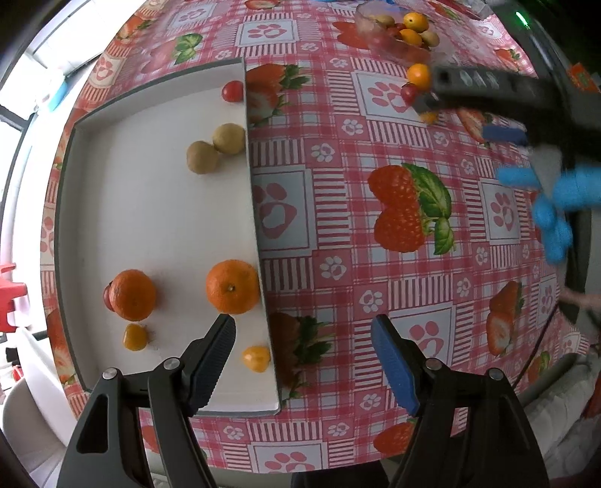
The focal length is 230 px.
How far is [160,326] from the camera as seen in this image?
165 millimetres

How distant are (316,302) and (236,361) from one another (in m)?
0.08

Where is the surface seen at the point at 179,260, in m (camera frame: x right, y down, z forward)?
(-0.100, 0.003, 0.169)

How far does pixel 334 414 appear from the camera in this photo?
6.84 inches

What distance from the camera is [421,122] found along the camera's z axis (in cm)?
19.0

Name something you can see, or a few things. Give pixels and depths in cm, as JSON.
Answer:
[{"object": "pink strawberry-print tablecloth", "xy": [375, 158], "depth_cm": 18.5}, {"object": "white tray", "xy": [150, 210], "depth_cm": 16.9}, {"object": "cherry tomato", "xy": [232, 91], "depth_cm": 16.3}]

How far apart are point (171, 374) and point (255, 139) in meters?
0.18

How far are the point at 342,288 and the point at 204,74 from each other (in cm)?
23.6

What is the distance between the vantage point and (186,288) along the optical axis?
0.17 m

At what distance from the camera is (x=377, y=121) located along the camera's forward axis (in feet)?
0.61

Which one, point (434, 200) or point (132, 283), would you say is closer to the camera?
point (132, 283)

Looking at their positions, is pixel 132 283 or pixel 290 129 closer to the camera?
pixel 132 283

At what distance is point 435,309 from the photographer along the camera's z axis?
0.598 ft

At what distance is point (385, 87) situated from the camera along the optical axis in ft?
0.62

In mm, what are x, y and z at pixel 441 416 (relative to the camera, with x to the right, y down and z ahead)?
(39, 45, 45)

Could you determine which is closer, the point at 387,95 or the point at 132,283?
the point at 132,283

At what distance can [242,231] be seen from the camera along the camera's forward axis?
0.17 m

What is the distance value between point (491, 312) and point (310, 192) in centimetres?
22.9
